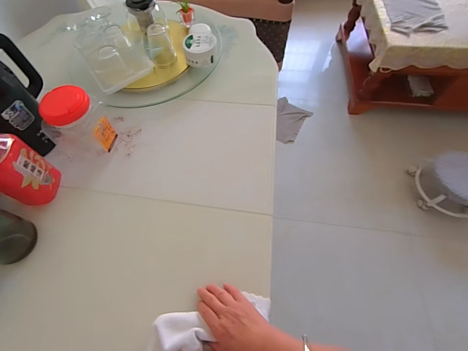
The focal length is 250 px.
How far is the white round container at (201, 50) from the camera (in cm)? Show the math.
Edges: (182, 44), (216, 44)
Actual size ≈ 9.5 cm
Size in pixels = 216 - 182 = 34 px
Distance = focal length * actual size / size in pixels = 250 * 9.5 / 34 = 69.9 cm
